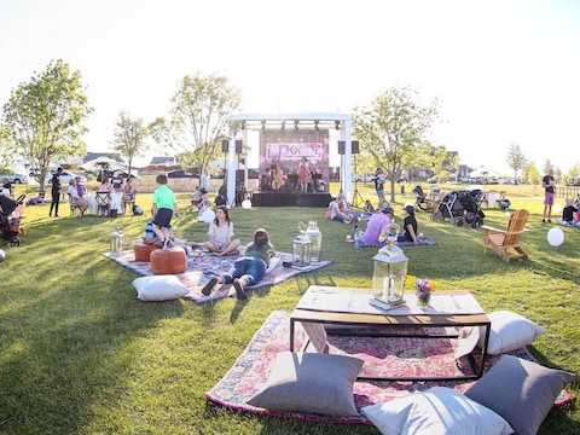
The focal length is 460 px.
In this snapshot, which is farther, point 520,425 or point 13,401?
point 13,401

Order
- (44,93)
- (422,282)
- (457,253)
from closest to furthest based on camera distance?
(422,282) < (457,253) < (44,93)

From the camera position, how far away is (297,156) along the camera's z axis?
22059mm

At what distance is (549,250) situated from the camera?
352 inches

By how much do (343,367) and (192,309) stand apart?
2549mm

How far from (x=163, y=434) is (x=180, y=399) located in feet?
1.35

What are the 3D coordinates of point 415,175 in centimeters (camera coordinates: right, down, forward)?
(2164, -721, 7855)

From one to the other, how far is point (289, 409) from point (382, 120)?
71.2 ft

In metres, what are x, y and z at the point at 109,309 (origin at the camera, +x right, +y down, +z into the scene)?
(-2.07, 1.06, 5.28)

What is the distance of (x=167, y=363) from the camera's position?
3.91 m

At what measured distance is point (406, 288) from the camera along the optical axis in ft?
15.2

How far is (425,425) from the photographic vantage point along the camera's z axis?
8.35ft

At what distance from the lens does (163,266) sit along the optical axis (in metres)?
6.92

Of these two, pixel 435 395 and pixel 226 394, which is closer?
pixel 435 395

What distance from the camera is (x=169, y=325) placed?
4774mm

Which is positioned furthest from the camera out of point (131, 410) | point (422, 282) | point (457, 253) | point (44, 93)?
point (44, 93)

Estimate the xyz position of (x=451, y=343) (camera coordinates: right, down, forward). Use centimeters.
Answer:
(157, 123, 440)

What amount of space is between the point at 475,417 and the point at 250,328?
2.57 m

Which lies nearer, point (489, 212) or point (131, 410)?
point (131, 410)

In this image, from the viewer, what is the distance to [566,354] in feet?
13.3

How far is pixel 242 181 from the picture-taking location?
71.0ft

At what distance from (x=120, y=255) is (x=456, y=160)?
39.7m

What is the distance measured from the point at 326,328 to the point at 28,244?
7.77 metres
